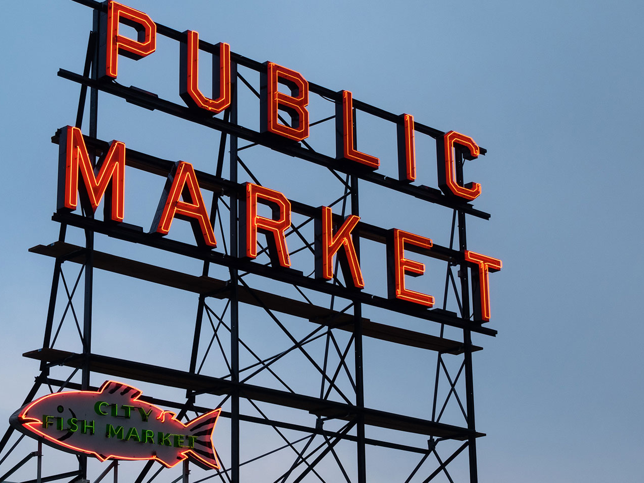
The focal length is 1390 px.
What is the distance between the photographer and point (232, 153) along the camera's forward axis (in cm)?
2654

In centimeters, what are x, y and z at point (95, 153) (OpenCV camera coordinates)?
(-392, -153, 2393)

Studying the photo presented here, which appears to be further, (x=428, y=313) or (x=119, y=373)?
(x=428, y=313)

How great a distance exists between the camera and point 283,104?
89.9ft

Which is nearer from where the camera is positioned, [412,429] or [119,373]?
[119,373]

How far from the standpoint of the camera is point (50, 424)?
20.7 metres

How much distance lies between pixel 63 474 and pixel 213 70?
8623 millimetres

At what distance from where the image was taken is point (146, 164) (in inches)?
959

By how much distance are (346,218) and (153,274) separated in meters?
4.73

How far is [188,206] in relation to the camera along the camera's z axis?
24.5 m

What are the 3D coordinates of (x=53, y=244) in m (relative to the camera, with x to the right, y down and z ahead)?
(-4.46, 0.05, 22.92)

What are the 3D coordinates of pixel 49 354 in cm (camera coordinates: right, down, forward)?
(-440, 183, 2228)

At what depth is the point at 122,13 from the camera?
82.1 feet

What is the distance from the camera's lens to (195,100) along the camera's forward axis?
25383 millimetres

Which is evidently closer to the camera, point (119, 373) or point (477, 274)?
point (119, 373)

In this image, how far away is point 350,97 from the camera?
2839cm

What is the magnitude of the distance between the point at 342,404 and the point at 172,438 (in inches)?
186

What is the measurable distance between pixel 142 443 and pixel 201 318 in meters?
4.70

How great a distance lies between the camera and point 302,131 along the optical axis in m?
27.3

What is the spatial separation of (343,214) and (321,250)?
171cm

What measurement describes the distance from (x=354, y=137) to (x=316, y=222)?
7.55 ft
